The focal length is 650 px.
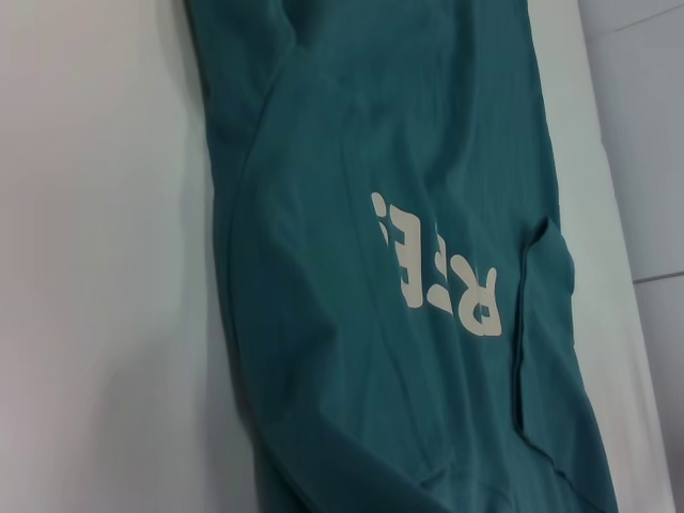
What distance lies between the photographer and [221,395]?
238 mm

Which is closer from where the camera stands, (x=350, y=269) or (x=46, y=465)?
(x=46, y=465)

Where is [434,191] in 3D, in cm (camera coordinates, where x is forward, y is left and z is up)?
(40.3, -6.1, 4.3)

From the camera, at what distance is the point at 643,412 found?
2.562 ft

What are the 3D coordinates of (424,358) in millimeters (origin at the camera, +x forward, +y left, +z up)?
(346, -47, -52)

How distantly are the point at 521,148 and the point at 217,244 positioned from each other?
0.39 m

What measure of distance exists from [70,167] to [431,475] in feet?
0.69

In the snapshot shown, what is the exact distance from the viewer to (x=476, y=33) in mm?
521

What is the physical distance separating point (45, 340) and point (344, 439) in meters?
0.11

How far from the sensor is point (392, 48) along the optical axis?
398 millimetres

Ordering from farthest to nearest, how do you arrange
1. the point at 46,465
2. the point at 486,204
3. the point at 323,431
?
the point at 486,204 > the point at 323,431 > the point at 46,465

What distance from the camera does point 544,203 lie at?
0.58 m

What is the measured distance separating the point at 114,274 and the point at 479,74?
0.38m

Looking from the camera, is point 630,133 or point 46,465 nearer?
point 46,465

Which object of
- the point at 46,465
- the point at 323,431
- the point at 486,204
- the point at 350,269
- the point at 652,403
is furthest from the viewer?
the point at 652,403

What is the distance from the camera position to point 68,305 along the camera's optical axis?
19.5 centimetres

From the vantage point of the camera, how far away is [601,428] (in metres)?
0.61

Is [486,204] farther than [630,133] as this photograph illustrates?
No

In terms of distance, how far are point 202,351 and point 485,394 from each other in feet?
0.72

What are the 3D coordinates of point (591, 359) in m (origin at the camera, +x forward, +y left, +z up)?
(0.631, -0.245, -0.095)

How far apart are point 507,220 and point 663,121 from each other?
1.835ft

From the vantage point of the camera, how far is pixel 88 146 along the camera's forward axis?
212 mm

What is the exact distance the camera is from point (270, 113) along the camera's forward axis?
0.884ft
